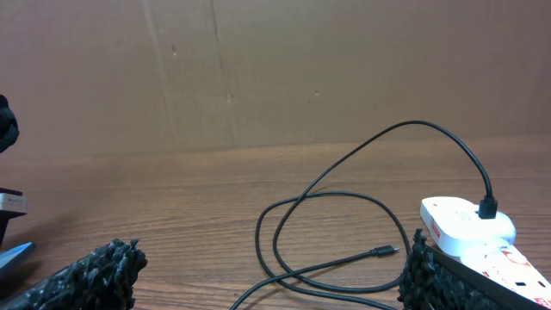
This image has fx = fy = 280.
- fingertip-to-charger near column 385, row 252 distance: 276 millimetres
